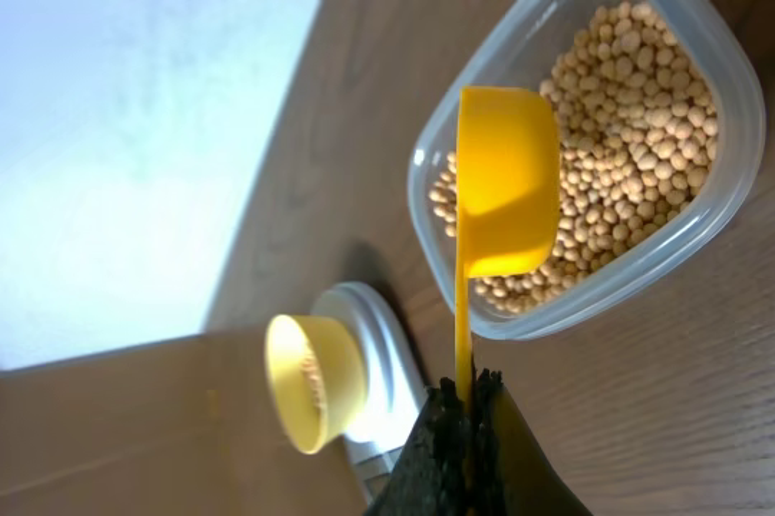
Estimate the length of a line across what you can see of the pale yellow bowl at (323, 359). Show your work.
True size ≈ 10.1 cm
Edge pixels: (298, 315), (335, 436)
Size in the image = sqrt((335 - 298)^2 + (436 - 315)^2) = 127 px
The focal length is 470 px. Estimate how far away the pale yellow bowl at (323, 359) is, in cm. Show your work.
Depth = focal length * true size / size in the image = 470 * 10.1 / 127 = 37.4 cm
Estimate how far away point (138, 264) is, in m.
0.76
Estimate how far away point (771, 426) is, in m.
0.20
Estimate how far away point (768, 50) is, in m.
0.18
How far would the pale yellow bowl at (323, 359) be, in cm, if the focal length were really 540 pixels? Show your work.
Depth = focal length * true size / size in the image = 540 * 10.1 / 127 = 42.9 cm
